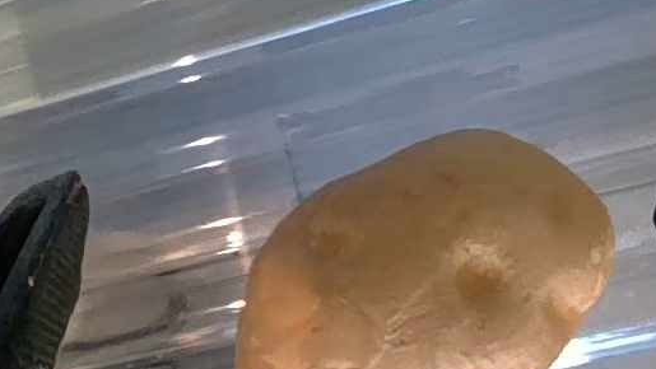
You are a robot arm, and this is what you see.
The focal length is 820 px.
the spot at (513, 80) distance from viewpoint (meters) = 0.220
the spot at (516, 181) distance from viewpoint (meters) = 0.154
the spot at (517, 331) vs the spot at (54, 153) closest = spot at (517, 331)
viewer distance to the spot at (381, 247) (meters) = 0.153
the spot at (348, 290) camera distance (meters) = 0.153
